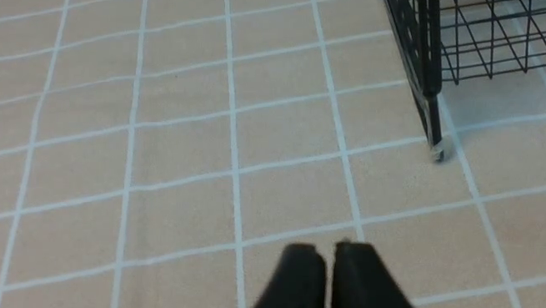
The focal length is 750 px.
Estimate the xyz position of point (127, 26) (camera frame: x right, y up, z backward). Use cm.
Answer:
(-8.2, 7.2, -42.8)

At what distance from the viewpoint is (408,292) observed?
279mm

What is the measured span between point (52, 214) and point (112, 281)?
0.051 m

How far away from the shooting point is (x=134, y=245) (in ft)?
1.041

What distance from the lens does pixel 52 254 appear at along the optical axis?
32.2cm

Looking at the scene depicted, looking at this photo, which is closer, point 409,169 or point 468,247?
point 468,247

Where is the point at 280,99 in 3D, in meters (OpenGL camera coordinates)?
(0.004, 0.026, -0.364)

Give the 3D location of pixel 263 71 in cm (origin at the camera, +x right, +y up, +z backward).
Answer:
(-0.5, 4.2, -38.0)

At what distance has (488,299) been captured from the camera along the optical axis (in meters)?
0.271

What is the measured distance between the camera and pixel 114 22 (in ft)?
1.420

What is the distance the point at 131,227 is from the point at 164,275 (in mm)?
32

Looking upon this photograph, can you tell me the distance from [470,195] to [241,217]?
0.095 meters

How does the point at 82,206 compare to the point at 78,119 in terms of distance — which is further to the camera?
the point at 78,119

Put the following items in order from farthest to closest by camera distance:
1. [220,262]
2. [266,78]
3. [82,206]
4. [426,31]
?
1. [266,78]
2. [82,206]
3. [220,262]
4. [426,31]

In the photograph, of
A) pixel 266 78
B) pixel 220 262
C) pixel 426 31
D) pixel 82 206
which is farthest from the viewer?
pixel 266 78

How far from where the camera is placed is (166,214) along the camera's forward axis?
0.326 meters

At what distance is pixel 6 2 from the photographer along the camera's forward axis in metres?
0.467

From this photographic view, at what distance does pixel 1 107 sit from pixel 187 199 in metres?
0.131

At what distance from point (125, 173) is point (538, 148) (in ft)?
0.600

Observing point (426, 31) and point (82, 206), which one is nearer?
point (426, 31)

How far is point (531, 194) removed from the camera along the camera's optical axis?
0.981 ft

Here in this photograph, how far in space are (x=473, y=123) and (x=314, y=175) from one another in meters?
0.075

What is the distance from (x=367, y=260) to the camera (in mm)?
108
